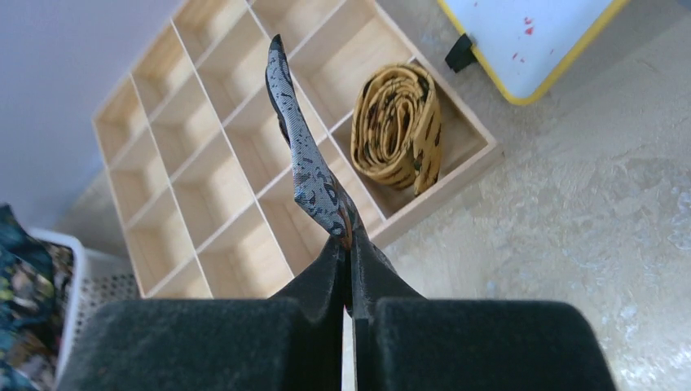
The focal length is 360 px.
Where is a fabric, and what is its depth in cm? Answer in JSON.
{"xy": [397, 116], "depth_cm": 32.7}
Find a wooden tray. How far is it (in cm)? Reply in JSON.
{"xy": [224, 239], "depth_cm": 42.0}
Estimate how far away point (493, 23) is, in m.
0.282
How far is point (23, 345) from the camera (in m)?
0.440
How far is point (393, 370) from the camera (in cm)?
3.1
